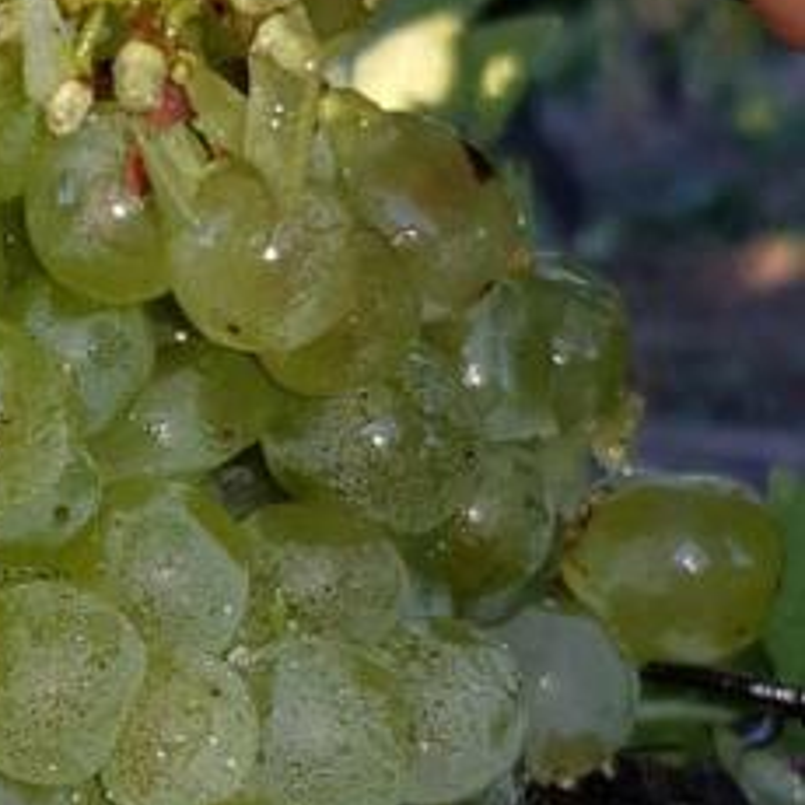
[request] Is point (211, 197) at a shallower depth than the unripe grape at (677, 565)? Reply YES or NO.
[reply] YES
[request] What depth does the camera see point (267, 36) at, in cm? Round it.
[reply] around 26cm
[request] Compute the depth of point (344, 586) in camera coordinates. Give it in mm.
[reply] around 272mm
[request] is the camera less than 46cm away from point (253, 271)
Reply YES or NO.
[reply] YES
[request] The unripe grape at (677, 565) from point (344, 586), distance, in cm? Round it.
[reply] around 4cm
